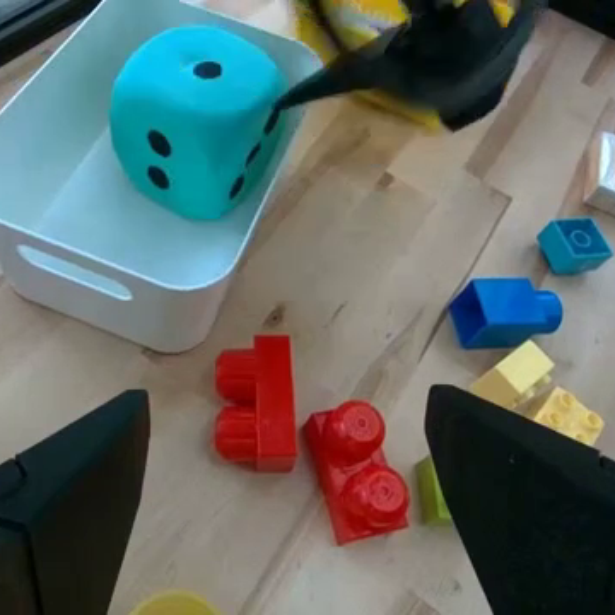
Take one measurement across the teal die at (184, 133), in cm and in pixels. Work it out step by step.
Real size: about 10.9 cm
Endpoints: (145, 195), (245, 38)
Size in the image = sqrt((245 - 145)^2 + (195 - 38)^2) = 186 px
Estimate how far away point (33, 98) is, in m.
0.300
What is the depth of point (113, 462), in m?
0.084
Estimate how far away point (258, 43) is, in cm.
33.6
